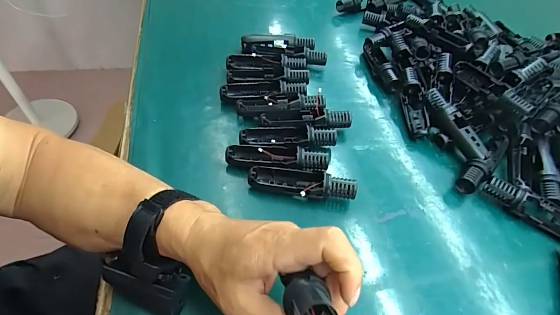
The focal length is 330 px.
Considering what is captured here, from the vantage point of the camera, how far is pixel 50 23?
59.55 inches

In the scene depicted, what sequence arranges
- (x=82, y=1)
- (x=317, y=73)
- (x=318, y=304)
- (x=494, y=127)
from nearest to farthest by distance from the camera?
1. (x=318, y=304)
2. (x=494, y=127)
3. (x=317, y=73)
4. (x=82, y=1)

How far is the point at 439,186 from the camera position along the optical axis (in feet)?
1.39

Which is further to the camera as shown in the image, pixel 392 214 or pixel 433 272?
pixel 392 214

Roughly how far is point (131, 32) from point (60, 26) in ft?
1.15

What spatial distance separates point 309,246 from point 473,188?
0.28m

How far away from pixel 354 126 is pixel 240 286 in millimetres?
303

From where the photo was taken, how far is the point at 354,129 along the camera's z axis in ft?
1.52

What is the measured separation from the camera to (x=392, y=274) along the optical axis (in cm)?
33.7

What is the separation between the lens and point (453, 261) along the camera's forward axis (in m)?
0.35

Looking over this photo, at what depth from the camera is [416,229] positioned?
1.228 feet

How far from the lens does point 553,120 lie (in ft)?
1.49

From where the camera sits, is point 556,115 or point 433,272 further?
point 556,115

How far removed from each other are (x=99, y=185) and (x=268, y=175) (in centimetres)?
17.8

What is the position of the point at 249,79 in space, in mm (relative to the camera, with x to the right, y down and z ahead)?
(-45, -116, 491)

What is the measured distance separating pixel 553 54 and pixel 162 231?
0.60 meters

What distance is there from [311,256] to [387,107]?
0.36 meters

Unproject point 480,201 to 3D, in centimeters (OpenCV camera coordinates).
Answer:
(24.8, 5.5, 41.0)

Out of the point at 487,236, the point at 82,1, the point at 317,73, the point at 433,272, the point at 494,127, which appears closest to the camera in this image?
the point at 433,272

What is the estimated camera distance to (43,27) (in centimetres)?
151.9

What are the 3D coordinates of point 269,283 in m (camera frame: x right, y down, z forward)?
(-0.007, 0.089, 0.234)

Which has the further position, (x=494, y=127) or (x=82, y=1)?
(x=82, y=1)

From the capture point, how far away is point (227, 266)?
233 millimetres
